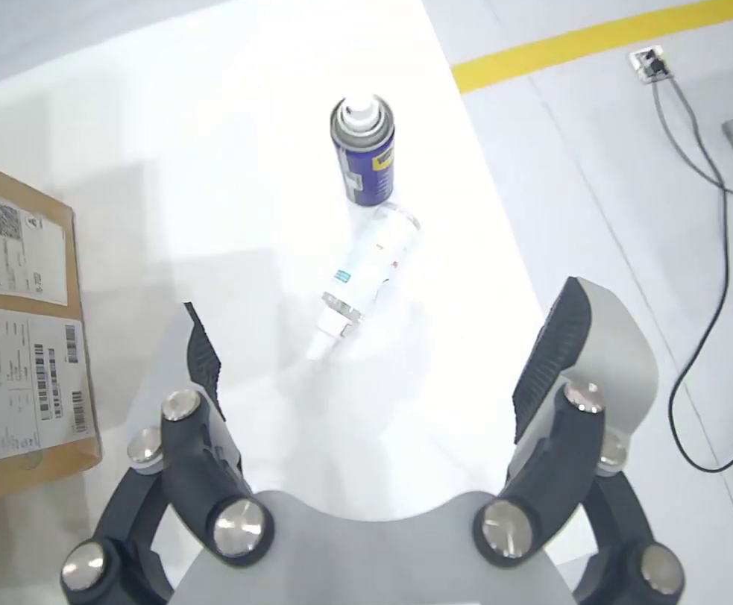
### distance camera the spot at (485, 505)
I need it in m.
0.062

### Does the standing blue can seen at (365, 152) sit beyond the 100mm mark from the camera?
Yes

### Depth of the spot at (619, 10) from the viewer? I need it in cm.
98.1

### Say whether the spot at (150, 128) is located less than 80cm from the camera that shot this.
Yes

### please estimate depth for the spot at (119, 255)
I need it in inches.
12.9

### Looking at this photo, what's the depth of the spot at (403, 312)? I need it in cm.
30.7

